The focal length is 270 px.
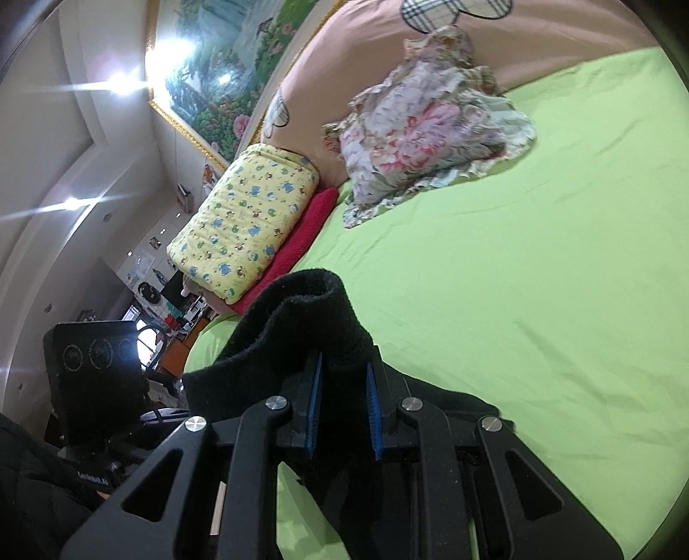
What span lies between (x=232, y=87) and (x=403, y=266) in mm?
1148

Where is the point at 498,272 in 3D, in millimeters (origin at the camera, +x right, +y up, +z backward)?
(137, 12, -207)

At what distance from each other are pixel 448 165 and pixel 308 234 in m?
0.437

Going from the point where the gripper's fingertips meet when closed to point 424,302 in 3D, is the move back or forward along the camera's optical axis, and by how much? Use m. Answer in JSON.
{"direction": "forward", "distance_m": 0.142}

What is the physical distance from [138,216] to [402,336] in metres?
3.110

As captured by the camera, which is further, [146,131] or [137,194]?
[137,194]

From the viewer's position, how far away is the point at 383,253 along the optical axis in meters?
0.399

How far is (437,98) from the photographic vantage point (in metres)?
0.320

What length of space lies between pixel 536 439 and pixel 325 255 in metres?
0.526

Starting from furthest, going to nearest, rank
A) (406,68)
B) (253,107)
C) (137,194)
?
(137,194) → (253,107) → (406,68)

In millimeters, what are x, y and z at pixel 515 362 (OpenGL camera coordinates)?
(113, -50, -144)

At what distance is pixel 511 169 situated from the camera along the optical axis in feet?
0.888

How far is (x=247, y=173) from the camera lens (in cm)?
74.2

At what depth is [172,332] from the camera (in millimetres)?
2298

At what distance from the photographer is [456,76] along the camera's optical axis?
0.955ft

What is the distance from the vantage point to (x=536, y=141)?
0.805ft

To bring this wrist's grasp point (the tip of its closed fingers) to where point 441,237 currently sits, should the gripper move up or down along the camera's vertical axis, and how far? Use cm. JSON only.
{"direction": "up", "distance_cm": 9.8}

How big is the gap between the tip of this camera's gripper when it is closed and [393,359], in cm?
13.8

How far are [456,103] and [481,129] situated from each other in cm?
5.9

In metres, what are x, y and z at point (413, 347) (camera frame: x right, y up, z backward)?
(0.066, -0.058, -0.242)

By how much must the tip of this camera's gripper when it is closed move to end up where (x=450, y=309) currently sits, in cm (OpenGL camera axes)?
(9.8, 1.6, -10.5)

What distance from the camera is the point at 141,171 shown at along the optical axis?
1766 mm

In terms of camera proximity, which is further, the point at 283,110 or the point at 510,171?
the point at 283,110

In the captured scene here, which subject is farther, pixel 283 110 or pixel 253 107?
pixel 253 107

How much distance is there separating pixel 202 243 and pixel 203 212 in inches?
4.96

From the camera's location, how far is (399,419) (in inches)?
2.89

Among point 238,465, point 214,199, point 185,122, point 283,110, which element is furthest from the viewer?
point 185,122
